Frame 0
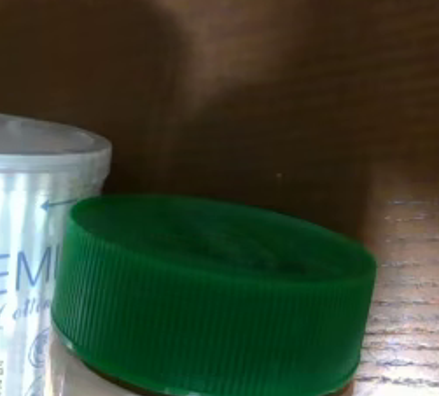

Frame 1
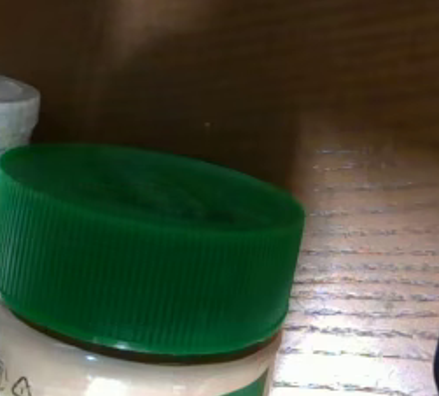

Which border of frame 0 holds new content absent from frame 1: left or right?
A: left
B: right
A: left
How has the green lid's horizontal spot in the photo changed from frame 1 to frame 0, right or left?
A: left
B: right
B: right
